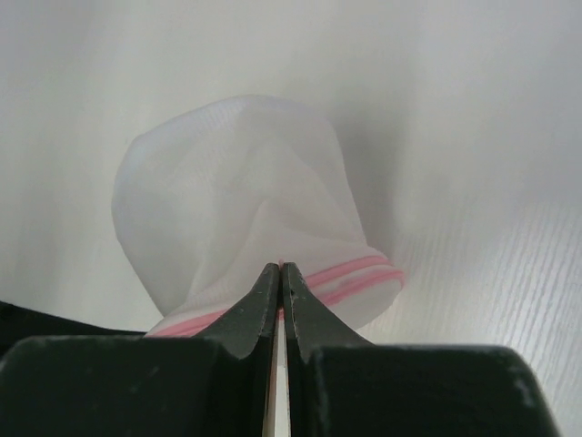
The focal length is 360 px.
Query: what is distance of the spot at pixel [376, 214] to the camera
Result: ~279 millimetres.
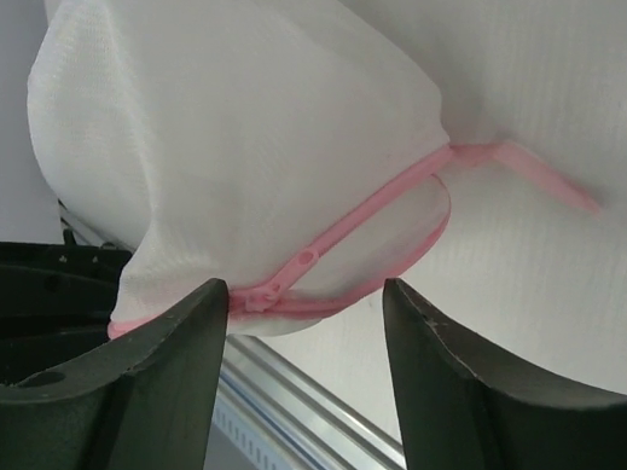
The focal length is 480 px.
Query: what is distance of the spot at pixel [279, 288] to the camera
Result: ~159 millimetres.
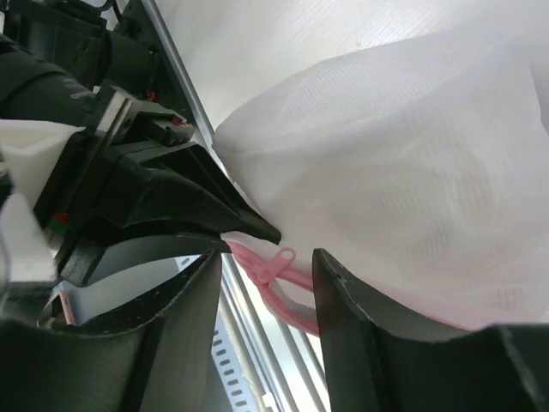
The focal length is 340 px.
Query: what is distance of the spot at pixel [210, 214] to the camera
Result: ~164 millimetres.
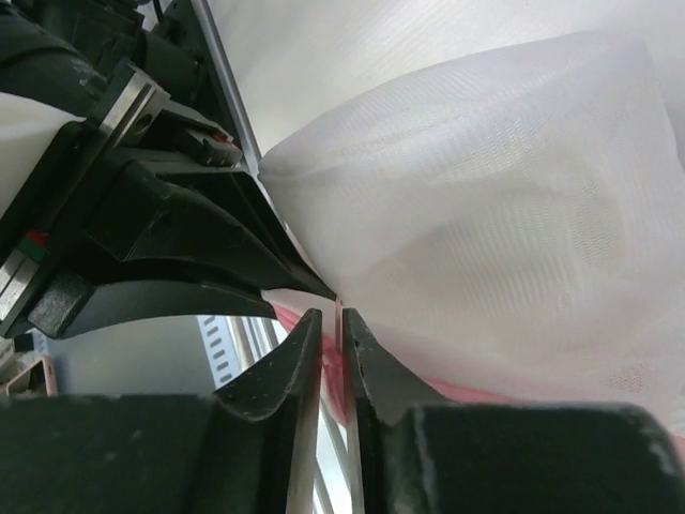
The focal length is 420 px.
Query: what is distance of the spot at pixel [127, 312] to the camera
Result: ~129 millimetres.
